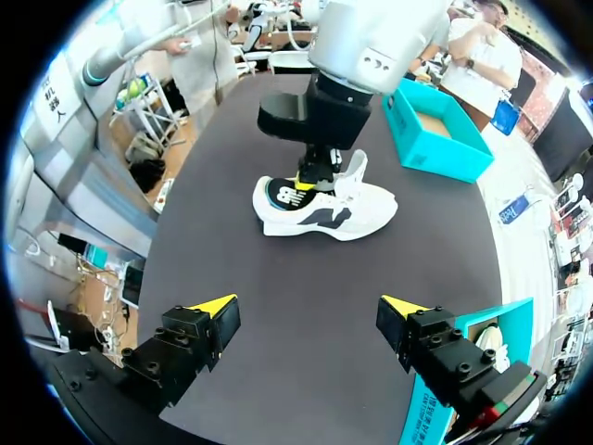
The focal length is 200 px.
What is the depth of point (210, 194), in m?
0.44
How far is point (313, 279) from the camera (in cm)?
36.3
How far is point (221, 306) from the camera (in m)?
0.09
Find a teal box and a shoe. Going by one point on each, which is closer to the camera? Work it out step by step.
Teal box: at (461, 157), depth ≈ 39.6 cm
Shoe: at (353, 210), depth ≈ 35.0 cm
Depths: 35.0 < 39.6
Closer: shoe
